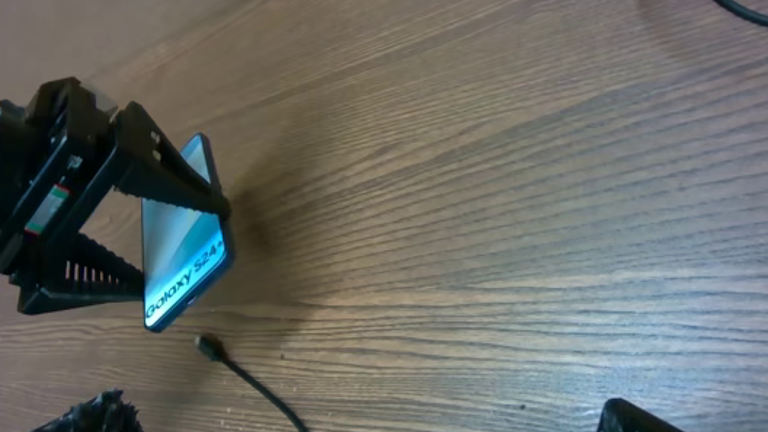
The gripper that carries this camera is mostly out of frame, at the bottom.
How far ahead of your fingertips is the phone at <188, 249>, counting only the way the gripper faces? I need it in meters. Tell me briefly.
About 0.187 meters.
Should the end effector go left or right so it's aligned with the phone at <188, 249>? Tell me briefly.
Left, I think.
